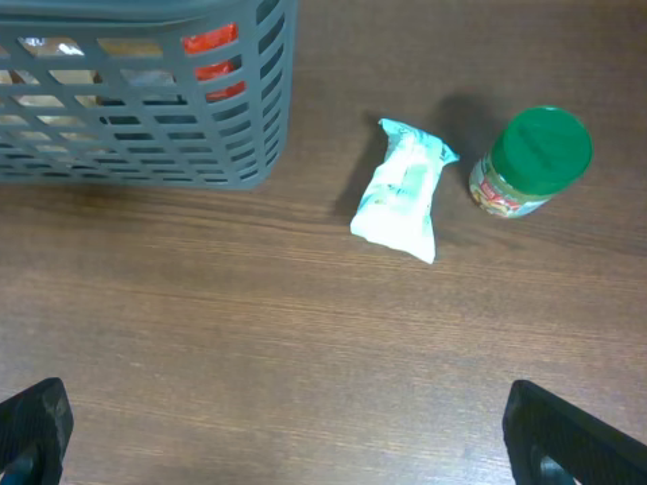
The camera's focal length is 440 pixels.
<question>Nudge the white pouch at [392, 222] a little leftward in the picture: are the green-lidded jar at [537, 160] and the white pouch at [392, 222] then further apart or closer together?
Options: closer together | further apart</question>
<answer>further apart</answer>
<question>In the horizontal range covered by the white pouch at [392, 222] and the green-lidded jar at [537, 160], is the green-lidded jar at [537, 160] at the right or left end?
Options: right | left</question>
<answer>right</answer>
